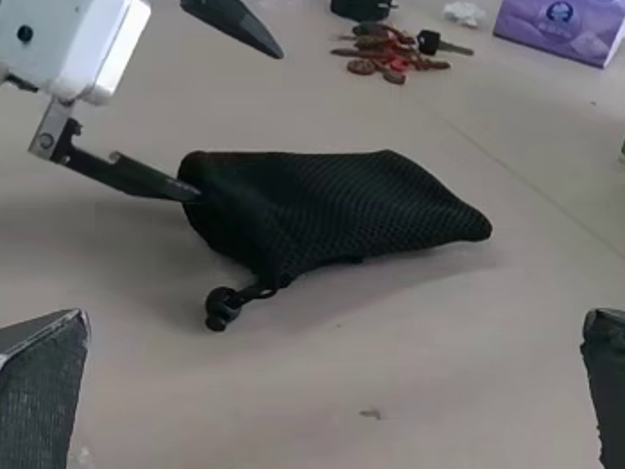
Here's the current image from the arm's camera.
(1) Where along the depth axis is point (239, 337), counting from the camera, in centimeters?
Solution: 29.9 centimeters
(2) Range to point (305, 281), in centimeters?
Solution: 34.0 centimeters
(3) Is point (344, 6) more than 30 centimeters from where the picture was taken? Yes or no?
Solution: yes
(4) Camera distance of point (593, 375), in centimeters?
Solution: 10.0 centimeters
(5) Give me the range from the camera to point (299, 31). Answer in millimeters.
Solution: 658 millimeters
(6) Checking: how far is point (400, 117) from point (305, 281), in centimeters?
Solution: 22.3 centimeters
